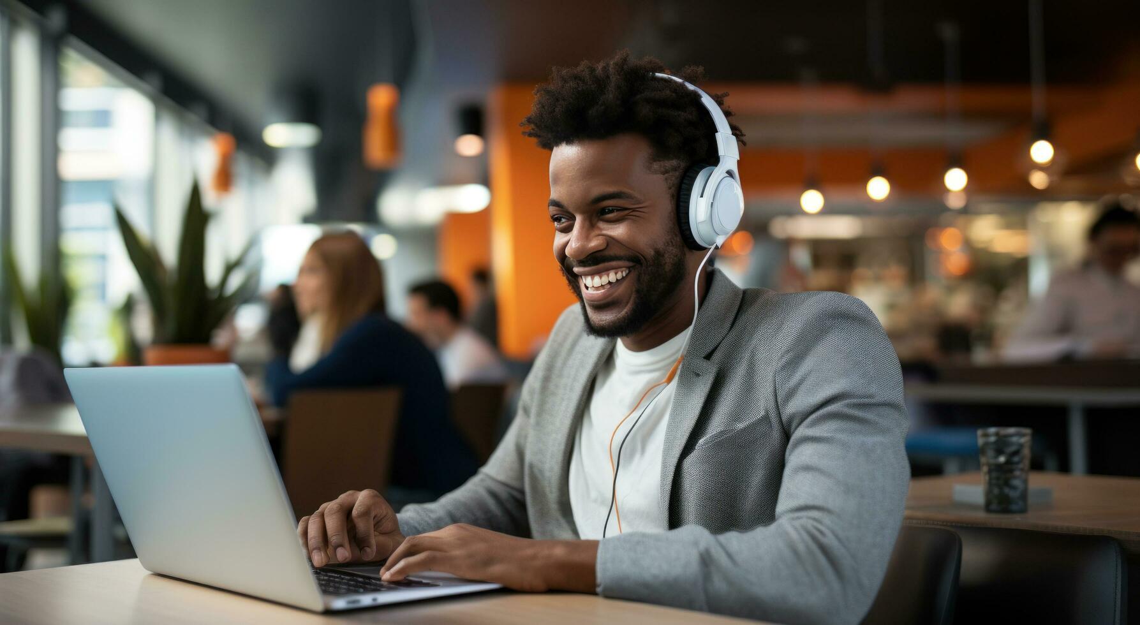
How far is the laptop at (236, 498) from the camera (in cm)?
94.0
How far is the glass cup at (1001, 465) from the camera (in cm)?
153.9
